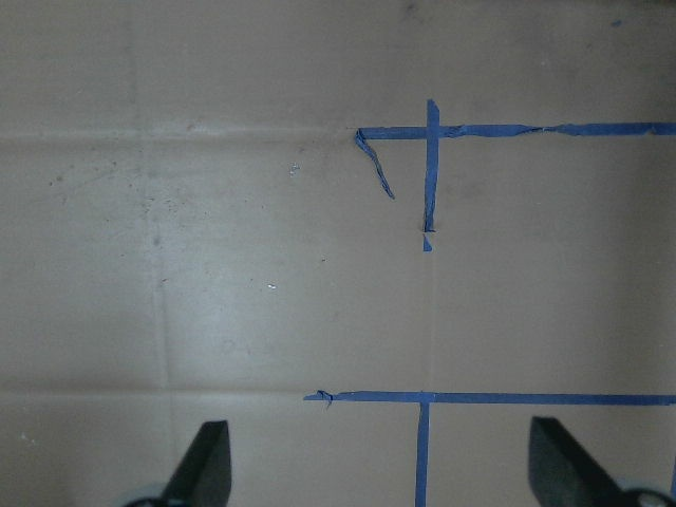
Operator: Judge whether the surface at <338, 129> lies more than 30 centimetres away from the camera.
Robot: Yes
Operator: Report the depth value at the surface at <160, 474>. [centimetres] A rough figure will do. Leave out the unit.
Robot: 49
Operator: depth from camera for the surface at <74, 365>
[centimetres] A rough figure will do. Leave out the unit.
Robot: 47
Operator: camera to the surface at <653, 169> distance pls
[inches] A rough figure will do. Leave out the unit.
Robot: 16
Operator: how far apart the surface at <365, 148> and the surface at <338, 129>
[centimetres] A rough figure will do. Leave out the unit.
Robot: 3
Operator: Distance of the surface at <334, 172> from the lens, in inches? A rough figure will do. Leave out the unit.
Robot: 17
